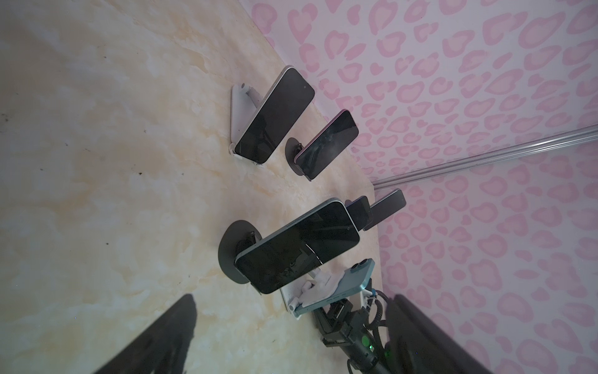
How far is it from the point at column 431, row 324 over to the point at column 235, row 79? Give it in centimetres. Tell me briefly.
Approximately 41.8 centimeters.
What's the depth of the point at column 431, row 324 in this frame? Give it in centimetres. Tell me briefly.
Approximately 7.2 centimeters.
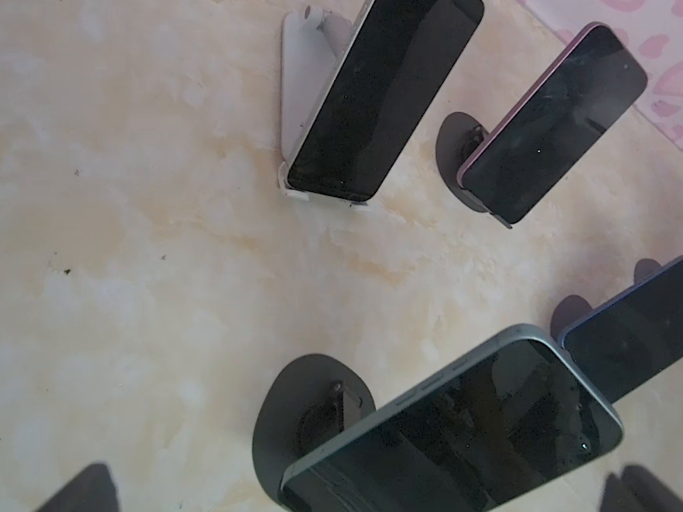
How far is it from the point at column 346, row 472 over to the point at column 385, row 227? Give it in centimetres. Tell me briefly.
Approximately 17.8 centimeters.
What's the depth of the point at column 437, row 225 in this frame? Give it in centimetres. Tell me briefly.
Approximately 41.5 centimeters.
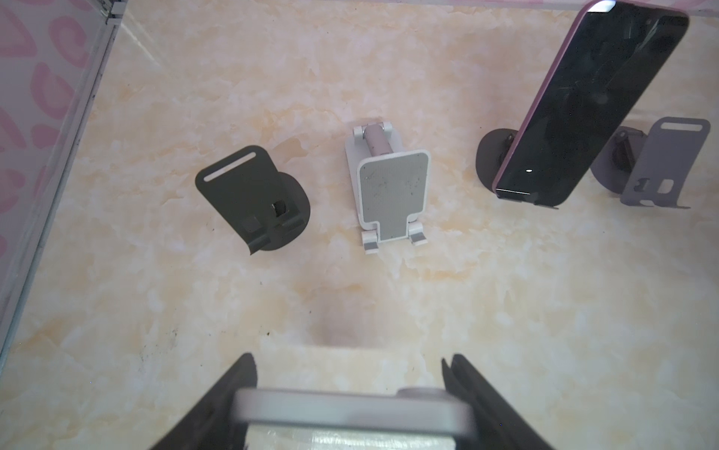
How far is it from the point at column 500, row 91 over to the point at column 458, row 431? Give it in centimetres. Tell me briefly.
Approximately 36.2 centimeters.
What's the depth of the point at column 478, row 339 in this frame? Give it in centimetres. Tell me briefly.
Approximately 25.3 centimeters.
